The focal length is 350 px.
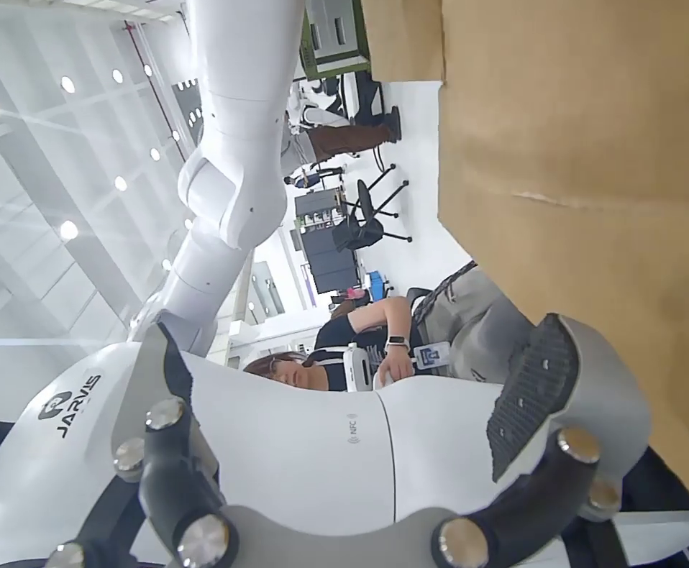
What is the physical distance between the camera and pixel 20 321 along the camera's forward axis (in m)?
3.448

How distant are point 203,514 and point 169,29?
759.0cm

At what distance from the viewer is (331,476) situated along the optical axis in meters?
0.337

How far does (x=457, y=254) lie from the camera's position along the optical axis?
2318mm

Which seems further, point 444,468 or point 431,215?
point 431,215

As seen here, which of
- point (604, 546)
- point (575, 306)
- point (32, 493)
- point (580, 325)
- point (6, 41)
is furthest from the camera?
point (6, 41)

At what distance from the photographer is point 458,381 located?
1.448 feet

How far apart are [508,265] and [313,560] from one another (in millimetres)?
214

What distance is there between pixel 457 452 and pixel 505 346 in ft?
1.789

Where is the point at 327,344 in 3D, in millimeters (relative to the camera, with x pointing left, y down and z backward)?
(70, 227, -1253)

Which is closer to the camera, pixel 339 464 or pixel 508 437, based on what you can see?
pixel 508 437

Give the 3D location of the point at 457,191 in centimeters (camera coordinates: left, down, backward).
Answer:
(-9.1, -7.6, -28.4)

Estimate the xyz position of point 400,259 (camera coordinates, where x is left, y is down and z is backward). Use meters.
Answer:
(-0.601, -0.264, -3.810)

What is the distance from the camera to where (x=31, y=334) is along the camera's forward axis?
138.65 inches

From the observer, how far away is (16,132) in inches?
147.18

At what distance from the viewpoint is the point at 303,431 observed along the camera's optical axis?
0.366 meters

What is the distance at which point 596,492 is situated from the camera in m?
0.066

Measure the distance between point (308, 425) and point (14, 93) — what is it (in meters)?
5.507

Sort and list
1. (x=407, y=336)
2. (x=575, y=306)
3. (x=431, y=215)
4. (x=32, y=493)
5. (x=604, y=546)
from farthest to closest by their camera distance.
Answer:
(x=431, y=215) → (x=407, y=336) → (x=32, y=493) → (x=575, y=306) → (x=604, y=546)

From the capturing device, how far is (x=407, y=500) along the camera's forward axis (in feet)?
1.070

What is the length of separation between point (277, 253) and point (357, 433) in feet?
19.353

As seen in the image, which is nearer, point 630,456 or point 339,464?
point 630,456

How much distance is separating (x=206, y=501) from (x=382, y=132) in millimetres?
3234
